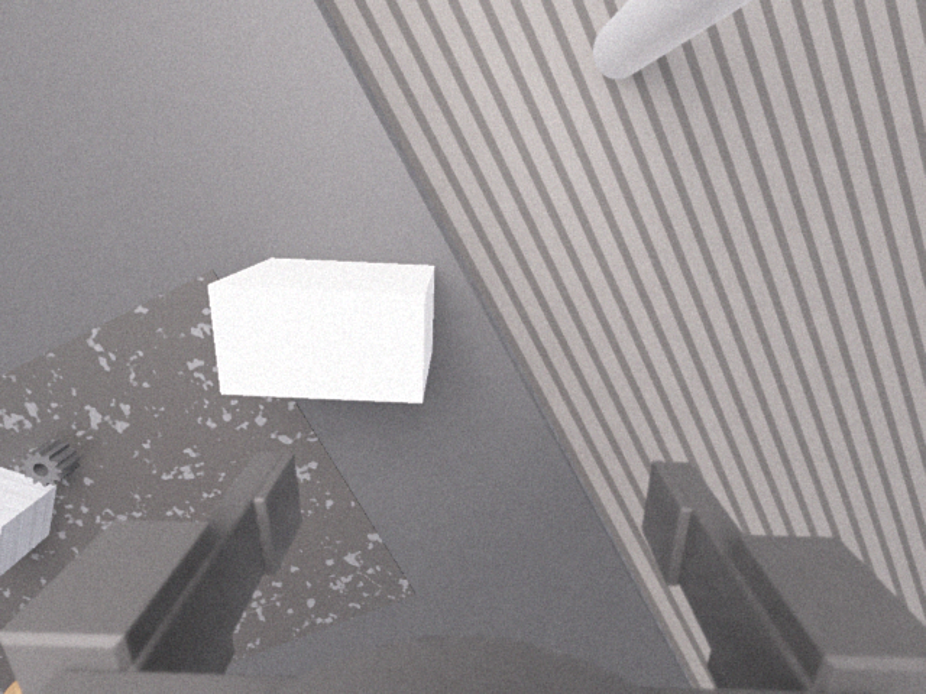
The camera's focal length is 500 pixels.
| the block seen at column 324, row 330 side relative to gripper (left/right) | left |
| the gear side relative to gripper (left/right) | left |
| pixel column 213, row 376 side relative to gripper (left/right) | left |
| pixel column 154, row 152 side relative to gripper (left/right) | left |
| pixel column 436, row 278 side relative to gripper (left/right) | left |
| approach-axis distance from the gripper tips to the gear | 6.2 inches |
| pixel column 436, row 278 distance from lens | 11.4 inches |
